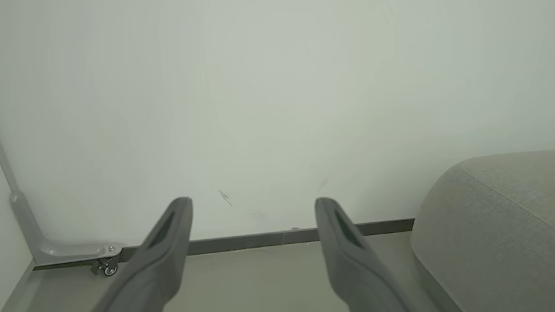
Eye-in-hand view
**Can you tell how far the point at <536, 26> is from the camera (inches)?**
30.8 in.

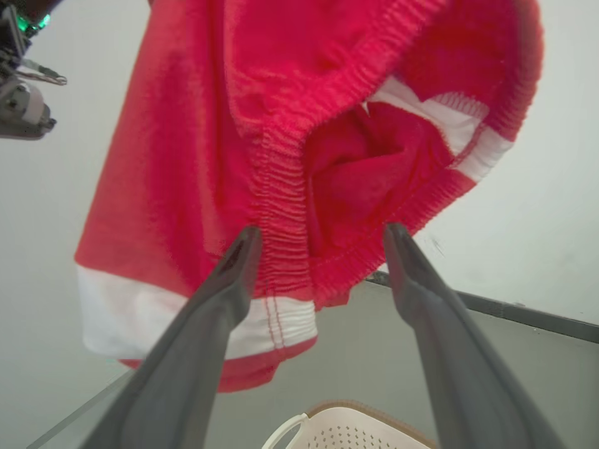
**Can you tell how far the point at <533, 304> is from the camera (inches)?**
27.0 in.

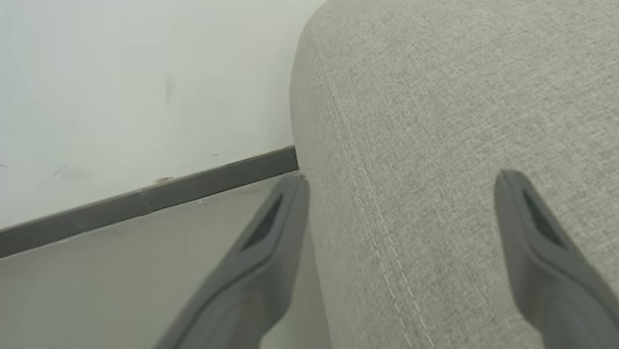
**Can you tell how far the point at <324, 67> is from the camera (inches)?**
12.4 in.

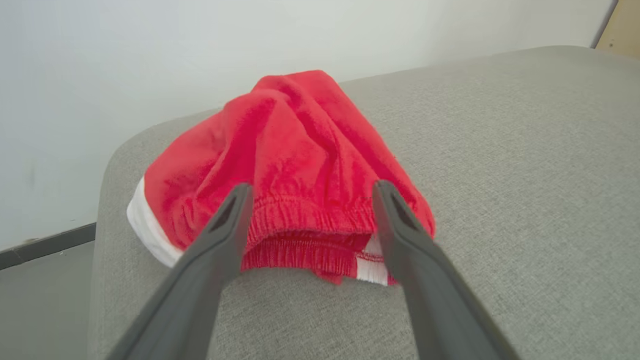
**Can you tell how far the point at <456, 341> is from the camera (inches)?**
2.5 in.

